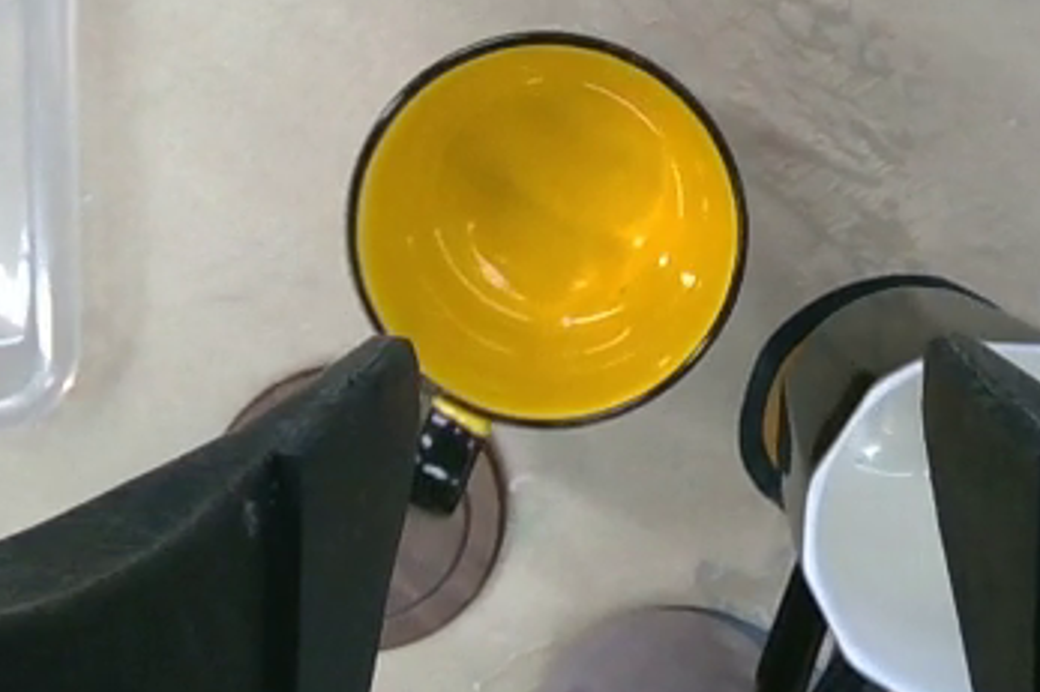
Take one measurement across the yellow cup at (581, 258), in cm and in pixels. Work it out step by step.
True size ≈ 8.8 cm
Edge pixels: (408, 86), (690, 367)
Apparent size = sqrt((690 - 408)^2 + (367 - 86)^2) = 398 px
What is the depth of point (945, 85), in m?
0.354
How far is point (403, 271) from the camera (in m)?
0.280
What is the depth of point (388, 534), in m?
0.134
